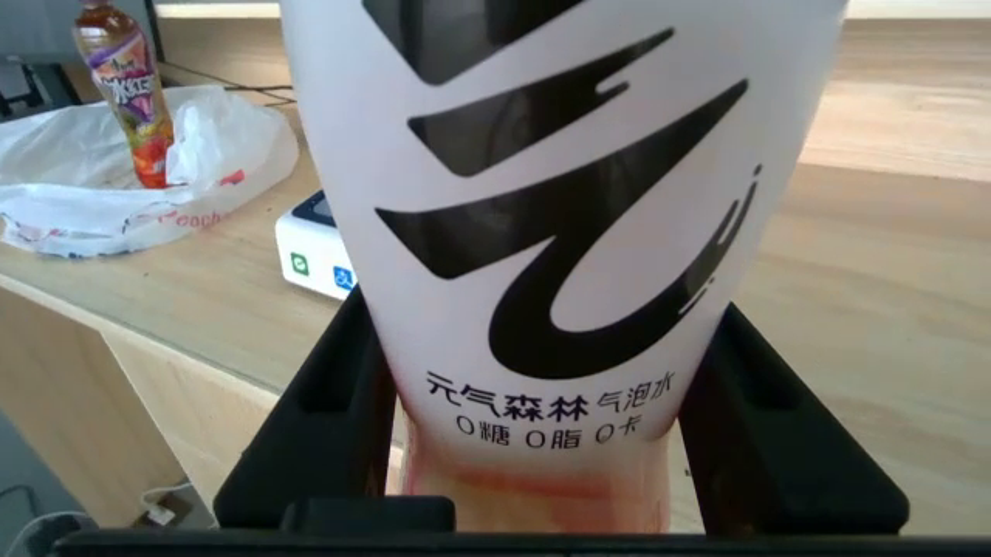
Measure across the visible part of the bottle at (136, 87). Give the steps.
Physical size ≈ 5.6 cm
Edges: (108, 101), (158, 78)
Apparent size = √((158 − 108)² + (101 − 78)²) = 55 px
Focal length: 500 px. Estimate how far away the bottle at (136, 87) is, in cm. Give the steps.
Distance from the camera = focal length × physical size ÷ apparent size = 500 × 5.6 ÷ 55 = 50.9 cm
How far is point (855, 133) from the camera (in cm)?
50.6
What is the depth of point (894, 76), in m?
0.463
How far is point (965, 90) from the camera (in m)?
0.447
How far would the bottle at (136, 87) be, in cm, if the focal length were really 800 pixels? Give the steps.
Distance from the camera = focal length × physical size ÷ apparent size = 800 × 5.6 ÷ 55 = 81.5 cm
